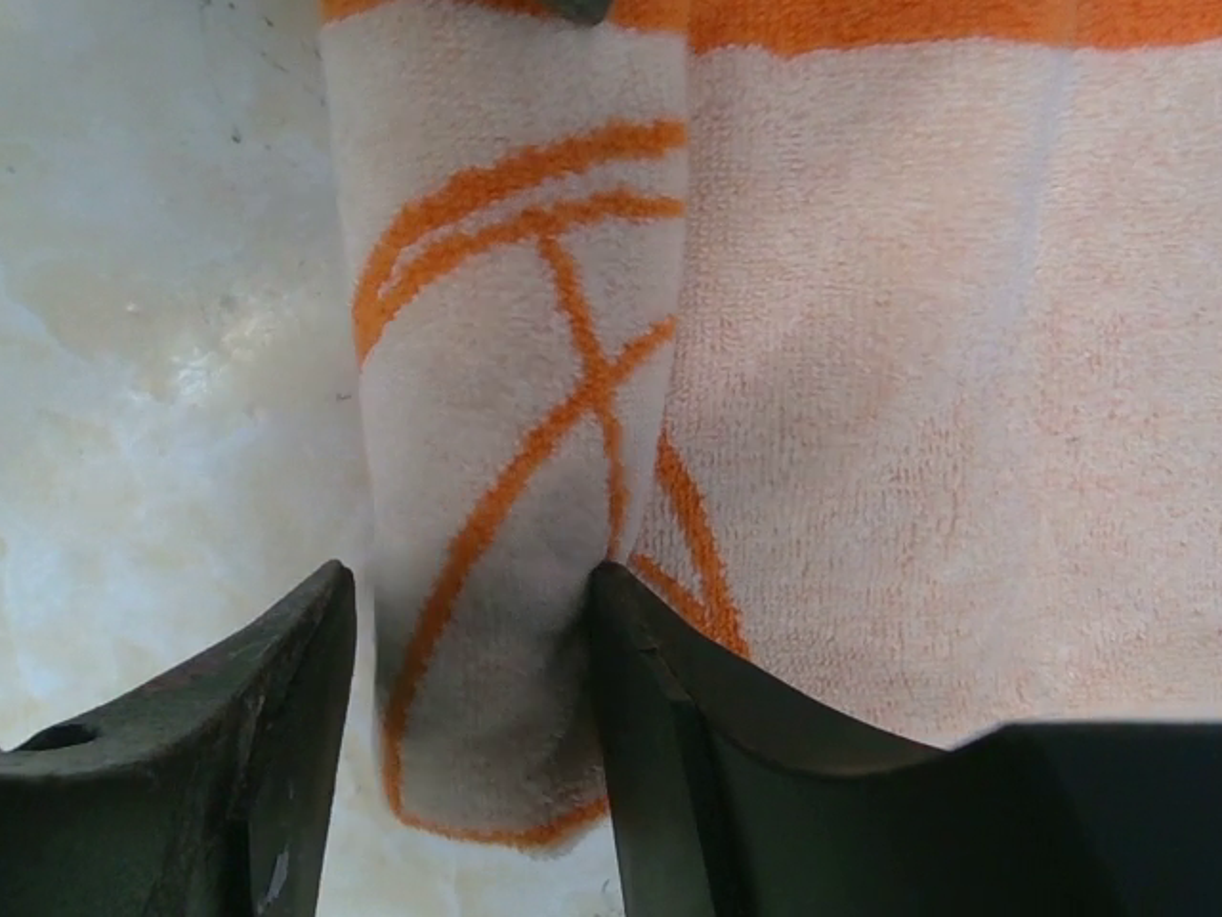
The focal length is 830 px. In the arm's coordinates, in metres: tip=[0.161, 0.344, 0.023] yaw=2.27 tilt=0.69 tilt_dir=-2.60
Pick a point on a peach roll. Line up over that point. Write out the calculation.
Peach roll: at (489, 478)
Spot straight below the gripper: (475, 577)
Gap right in the image ≈ 0.001 m
Gap up in the image ≈ 0.021 m
Image right, in the arm's axes = (cos(yaw), sin(yaw)) = (cos(2.27), sin(2.27)) = (-0.644, 0.765)
Image up, in the arm's axes = (-sin(yaw), cos(yaw)) = (-0.765, -0.644)
Move = gap right · image right + gap up · image up = 0.001 · (-0.644, 0.765) + 0.021 · (-0.765, -0.644) = (-0.017, -0.013) m
Goal = tip + move = (0.161, 0.344) + (-0.017, -0.013) = (0.144, 0.331) m
Distance to move = √((-0.017)² + (-0.013)²) = 0.021 m
Already lined up (within 0.02 m)? 0.021 ≥ 0.02, so no
